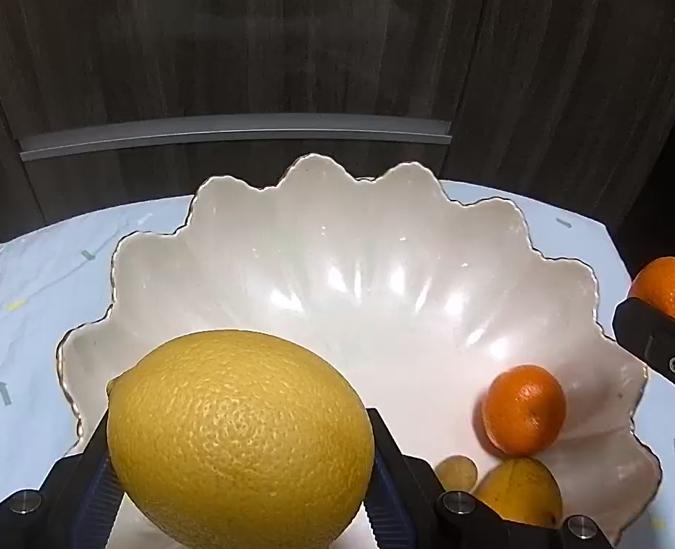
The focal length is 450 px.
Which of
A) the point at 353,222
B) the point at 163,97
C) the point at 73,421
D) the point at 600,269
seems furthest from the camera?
the point at 163,97

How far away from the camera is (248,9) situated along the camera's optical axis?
0.413 metres

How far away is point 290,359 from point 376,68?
0.492 m

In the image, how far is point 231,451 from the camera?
0.237 feet

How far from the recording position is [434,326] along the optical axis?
0.268 m

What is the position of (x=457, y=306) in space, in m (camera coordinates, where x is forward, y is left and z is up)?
(0.270, -0.075, -0.019)

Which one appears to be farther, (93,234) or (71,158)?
(71,158)

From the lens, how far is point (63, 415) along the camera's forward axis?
197 mm

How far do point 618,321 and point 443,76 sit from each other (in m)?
0.458

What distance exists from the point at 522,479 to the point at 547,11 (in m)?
0.542

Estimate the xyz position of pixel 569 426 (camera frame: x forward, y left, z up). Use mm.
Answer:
(215, -134, -79)

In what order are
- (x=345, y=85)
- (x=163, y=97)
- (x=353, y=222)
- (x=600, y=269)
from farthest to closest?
(x=345, y=85) > (x=163, y=97) > (x=600, y=269) > (x=353, y=222)

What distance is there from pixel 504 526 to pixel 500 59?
0.573 meters

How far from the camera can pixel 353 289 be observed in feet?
0.882

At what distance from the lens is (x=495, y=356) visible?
0.257m

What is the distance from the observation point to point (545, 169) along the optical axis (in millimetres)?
659

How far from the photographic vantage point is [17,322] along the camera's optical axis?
0.226m

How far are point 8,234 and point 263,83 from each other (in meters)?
0.455

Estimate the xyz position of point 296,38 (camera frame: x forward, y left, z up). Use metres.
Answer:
(0.452, 0.034, 0.266)

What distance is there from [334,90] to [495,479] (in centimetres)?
45.9

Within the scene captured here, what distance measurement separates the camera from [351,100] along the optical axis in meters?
0.526

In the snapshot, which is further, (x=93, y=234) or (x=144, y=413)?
(x=93, y=234)

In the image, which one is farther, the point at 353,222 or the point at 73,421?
the point at 353,222
